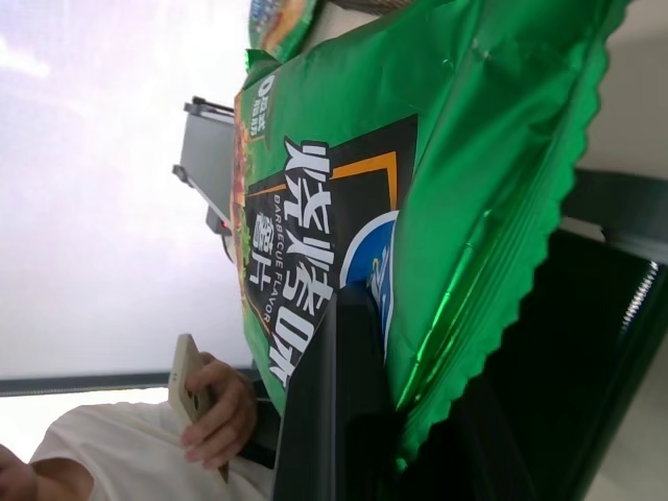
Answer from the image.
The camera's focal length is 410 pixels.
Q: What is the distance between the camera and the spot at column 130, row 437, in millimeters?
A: 570 millimeters
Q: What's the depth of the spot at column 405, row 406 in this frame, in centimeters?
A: 6.1 centimeters
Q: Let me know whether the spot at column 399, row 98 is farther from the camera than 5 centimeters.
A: yep
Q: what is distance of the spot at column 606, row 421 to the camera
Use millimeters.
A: 101 millimeters
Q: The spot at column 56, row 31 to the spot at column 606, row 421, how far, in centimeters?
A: 85.3 centimeters
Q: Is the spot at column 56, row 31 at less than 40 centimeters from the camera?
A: nope
